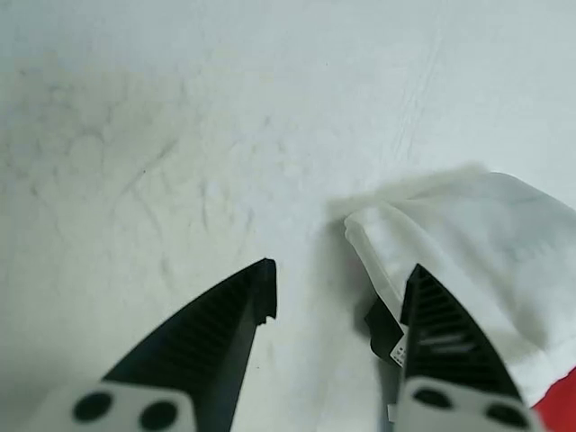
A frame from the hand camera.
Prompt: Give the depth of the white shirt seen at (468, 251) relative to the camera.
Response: about 0.252 m

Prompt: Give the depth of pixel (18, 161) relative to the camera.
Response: about 0.285 m

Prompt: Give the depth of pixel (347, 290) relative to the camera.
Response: about 0.308 m

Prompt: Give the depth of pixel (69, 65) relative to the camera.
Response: about 0.295 m

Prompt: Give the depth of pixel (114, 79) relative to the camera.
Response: about 0.298 m

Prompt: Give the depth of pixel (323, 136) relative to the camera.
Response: about 0.314 m

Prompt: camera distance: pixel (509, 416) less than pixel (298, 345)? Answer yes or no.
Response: yes

